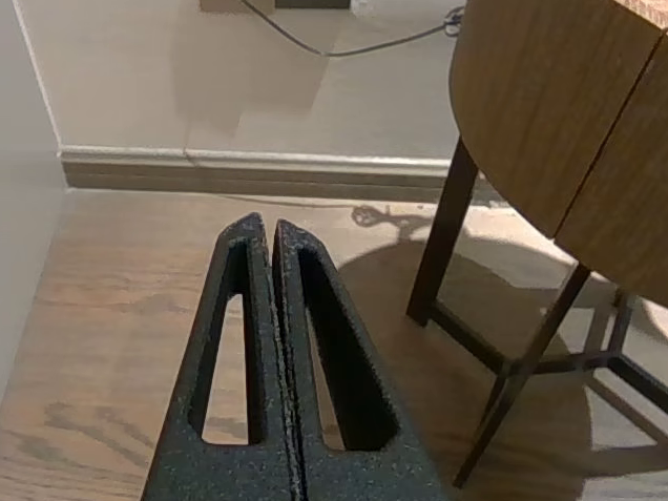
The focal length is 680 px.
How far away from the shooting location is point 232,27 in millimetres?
912

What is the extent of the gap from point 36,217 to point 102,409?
0.33 m

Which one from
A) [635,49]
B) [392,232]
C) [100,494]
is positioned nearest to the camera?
[635,49]

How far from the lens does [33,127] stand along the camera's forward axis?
967mm

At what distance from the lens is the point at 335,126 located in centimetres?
107.5

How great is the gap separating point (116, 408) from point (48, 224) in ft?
1.16

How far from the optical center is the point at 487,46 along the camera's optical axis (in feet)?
1.54

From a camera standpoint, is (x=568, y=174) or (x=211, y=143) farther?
(x=211, y=143)

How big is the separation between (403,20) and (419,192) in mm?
330

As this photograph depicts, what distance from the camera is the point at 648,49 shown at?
36.4 cm

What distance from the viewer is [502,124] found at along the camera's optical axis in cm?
47.7

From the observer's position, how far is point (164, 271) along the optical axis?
1.07m

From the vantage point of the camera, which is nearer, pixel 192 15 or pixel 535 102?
pixel 535 102

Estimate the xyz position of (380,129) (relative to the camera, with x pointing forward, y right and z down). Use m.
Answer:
(1.080, 0.067, -0.185)

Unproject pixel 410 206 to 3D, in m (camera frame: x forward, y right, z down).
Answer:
(1.221, 0.125, -0.076)

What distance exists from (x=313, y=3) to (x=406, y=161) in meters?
0.33

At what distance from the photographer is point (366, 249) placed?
1.15 meters

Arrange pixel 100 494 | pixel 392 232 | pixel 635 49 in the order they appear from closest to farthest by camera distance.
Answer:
pixel 635 49 → pixel 100 494 → pixel 392 232

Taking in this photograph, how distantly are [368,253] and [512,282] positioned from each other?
0.23m

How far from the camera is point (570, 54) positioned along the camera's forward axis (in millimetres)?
403

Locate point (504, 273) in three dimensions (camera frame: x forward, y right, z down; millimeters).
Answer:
(1149, 264, 37)

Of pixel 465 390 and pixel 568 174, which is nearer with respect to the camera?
pixel 568 174

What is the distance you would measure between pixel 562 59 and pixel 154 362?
72.2 centimetres
